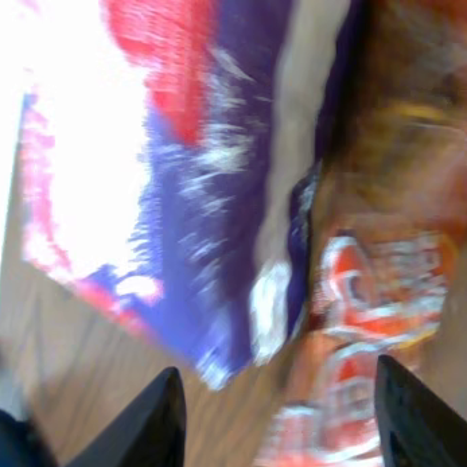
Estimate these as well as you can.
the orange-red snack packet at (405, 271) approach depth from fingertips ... 3.2 cm.
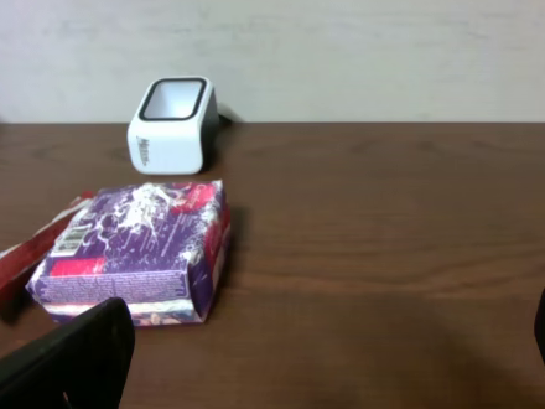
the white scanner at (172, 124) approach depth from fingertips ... 37.2 cm.
